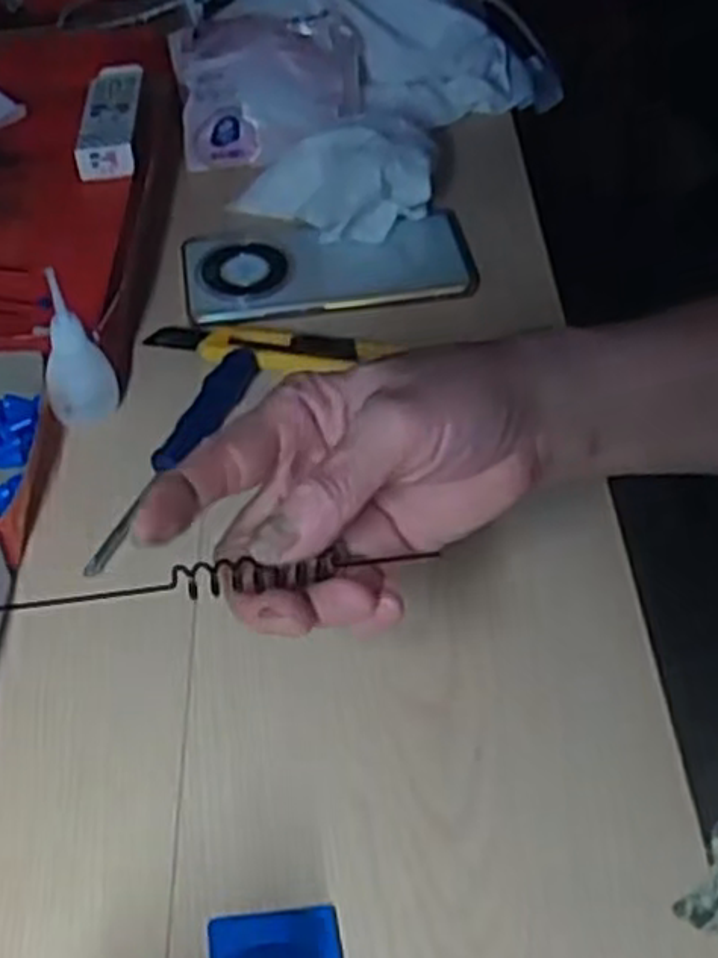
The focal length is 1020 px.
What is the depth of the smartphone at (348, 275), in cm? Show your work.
Opposite edges: (184, 283), (468, 249)
True size parallel to the image plane ≈ 17.3 cm
Apparent size = √((468 - 184)² + (283 - 249)²) = 286 px
Distance from the camera = focal length × true size / apparent size = 1020 × 17.3 / 286 = 61.7 cm
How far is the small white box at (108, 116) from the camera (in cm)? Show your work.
Opposite edges: (114, 66), (103, 181)
True size parallel to the image plane ≈ 8.4 cm
Apparent size = √((114 - 103)² + (181 - 66)²) = 116 px
Distance from the camera = focal length × true size / apparent size = 1020 × 8.4 / 116 = 73.9 cm
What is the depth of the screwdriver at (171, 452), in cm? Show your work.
Opposite edges: (250, 351), (94, 576)
True size parallel to the image plane ≈ 13.7 cm
Apparent size = √((250 - 94)² + (576 - 351)²) = 274 px
Distance from the camera = focal length × true size / apparent size = 1020 × 13.7 / 274 = 51.0 cm
